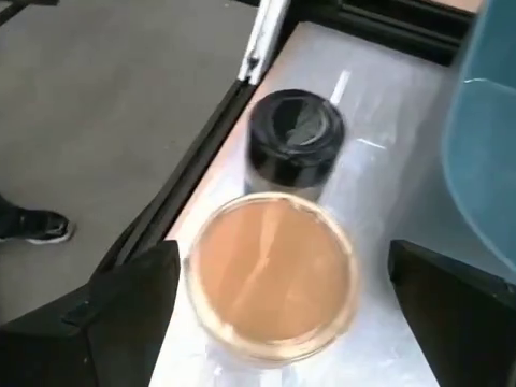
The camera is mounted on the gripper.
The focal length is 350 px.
At a 10 cm opening, is the tan-lidded jar at 272,273 too wide for the gripper fingers? (yes/no)
Answer: No.
Tell me the move, in the camera's own directions (left/right, up/down, forward/back), that brings the black-lidded jar at 294,138 to where the tan-lidded jar at 272,273 is. In cm, please.
Answer: Left 1.0 cm, down 5.3 cm, back 2.2 cm.
